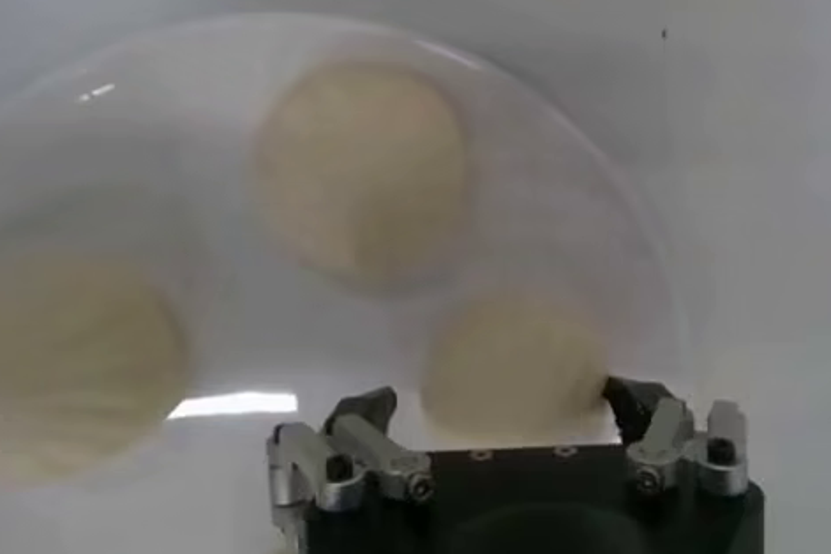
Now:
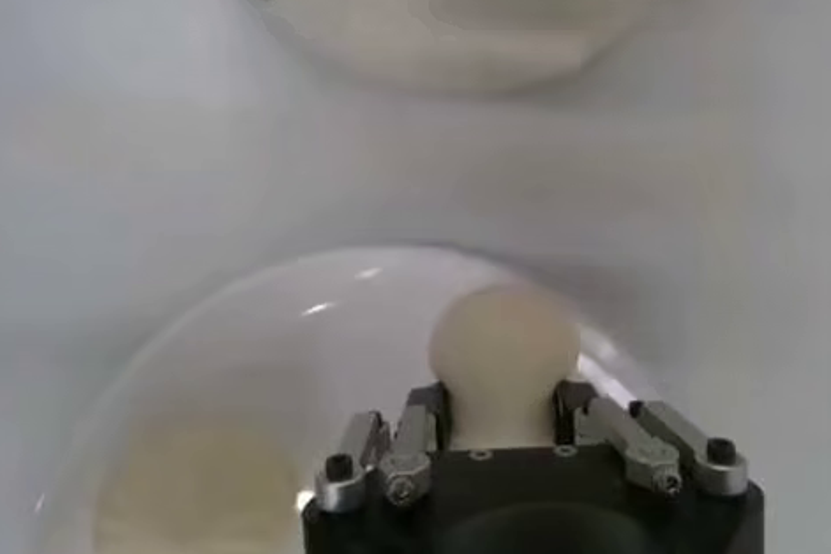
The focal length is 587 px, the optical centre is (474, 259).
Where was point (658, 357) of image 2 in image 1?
[640, 160]
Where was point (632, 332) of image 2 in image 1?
[607, 132]
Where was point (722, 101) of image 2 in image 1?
out of view
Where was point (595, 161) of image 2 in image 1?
out of view
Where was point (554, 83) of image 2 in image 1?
out of view
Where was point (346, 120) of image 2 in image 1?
out of view
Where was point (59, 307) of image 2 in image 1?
out of view
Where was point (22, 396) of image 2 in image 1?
out of view
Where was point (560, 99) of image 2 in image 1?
out of view
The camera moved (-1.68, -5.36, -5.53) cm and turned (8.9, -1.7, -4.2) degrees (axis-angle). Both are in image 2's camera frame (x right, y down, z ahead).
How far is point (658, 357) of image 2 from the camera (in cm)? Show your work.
Match in image 1: (640, 160)
Lens distortion: small
Corrected for the turn = (640, 160) rotated by (-8.9, 1.7, 4.2) degrees = (660, 265)
Shift in y = 265 - 357 = -92 px
Pixels from centre = 265 - 259 = 6 px
Depth = (focal length · move down - pixels from centre · move ahead) / shift = (587 · (-5.36) - 6 · (-5.53)) / (-92) = (-3146.32 - (-33.18)) / (-92) = -3113.14 / (-92) = 33.8 cm
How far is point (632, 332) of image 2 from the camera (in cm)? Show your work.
Match in image 1: (607, 132)
Lens distortion: small
Corrected for the turn = (607, 132) rotated by (-8.9, 1.7, 4.2) degrees = (628, 235)
Shift in y = 235 - 332 = -97 px
Pixels from centre = 235 - 259 = -24 px
Depth = (focal length · move down - pixels from centre · move ahead) / shift = (587 · (-5.36) - (-24) · (-5.53)) / (-97) = (-3146.32 - 132.72) / (-97) = -3279.04 / (-97) = 33.8 cm
